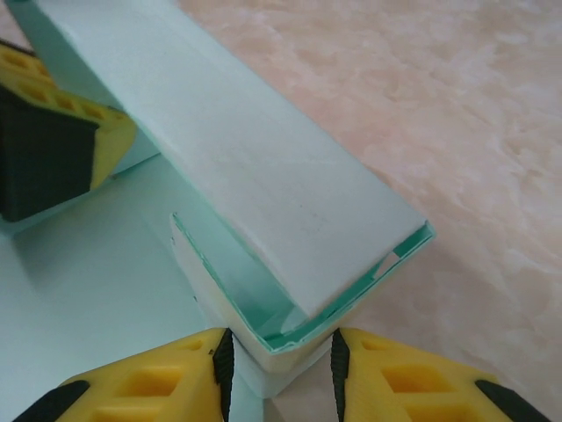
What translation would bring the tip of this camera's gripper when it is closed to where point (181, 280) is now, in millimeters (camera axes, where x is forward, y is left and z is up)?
(78, 50, 2)

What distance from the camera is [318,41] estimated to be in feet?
0.889

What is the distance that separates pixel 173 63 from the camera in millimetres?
90

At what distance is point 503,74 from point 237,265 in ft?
0.809

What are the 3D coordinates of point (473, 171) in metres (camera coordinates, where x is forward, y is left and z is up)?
(0.213, -0.120, 0.027)

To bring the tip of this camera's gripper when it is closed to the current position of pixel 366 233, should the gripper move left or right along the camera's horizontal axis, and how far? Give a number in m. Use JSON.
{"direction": "right", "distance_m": 0.017}

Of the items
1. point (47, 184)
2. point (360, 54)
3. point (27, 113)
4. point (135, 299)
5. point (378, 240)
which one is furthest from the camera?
point (360, 54)

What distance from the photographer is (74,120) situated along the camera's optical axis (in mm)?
136

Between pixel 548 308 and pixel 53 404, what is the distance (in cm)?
20.9

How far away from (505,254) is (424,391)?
0.149 m

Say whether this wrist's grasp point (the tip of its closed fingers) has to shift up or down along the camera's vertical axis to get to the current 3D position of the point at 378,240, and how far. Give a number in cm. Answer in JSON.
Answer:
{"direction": "up", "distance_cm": 3.0}

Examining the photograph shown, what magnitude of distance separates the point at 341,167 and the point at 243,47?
22.3 cm

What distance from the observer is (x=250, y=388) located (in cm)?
14.7

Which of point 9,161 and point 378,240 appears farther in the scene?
point 9,161

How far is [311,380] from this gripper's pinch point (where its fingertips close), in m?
0.072

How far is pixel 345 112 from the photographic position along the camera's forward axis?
23.4 centimetres

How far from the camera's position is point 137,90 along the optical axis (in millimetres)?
83

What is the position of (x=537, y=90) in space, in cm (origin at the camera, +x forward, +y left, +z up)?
(25.2, -18.9, 9.2)

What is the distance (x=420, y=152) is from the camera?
0.219 m

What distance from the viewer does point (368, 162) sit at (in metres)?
0.214

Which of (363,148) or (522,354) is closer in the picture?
(522,354)

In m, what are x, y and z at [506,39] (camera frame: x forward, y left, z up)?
(0.281, -0.185, 0.144)

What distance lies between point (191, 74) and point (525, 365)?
187 millimetres

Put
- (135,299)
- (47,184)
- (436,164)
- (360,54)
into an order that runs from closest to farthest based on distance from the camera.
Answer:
(47,184), (135,299), (436,164), (360,54)

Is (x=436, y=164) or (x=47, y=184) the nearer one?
(x=47, y=184)

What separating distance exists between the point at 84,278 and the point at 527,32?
0.373 m

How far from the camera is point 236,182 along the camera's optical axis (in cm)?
7.3
